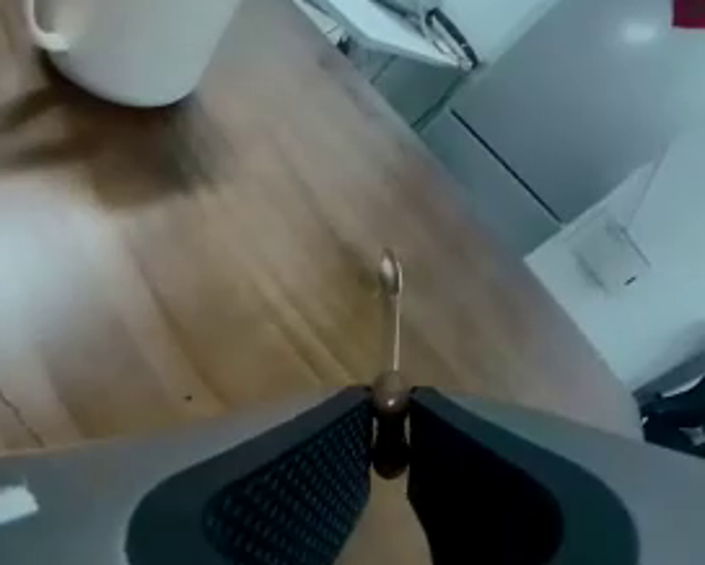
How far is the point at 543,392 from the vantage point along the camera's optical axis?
0.877 feet

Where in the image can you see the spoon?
[392,273]

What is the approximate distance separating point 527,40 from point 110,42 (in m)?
0.965

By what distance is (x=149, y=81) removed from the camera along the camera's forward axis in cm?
15.7

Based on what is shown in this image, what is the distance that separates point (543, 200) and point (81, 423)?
110.2cm

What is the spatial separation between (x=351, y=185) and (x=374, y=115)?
0.162 m

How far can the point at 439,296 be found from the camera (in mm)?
256

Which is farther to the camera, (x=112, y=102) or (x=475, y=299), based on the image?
(x=475, y=299)

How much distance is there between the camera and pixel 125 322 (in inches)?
5.00

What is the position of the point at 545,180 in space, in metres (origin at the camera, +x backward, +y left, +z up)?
(-0.953, -0.522, 0.267)

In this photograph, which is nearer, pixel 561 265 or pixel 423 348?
pixel 423 348

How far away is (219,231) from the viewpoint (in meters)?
0.171

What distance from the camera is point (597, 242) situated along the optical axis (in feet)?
4.290

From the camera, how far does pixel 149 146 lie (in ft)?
0.554

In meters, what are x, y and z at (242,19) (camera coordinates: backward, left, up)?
(-0.317, 0.111, 0.245)

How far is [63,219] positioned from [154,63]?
0.080m

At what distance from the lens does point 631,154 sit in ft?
2.723

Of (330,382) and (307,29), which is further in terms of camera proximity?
(307,29)
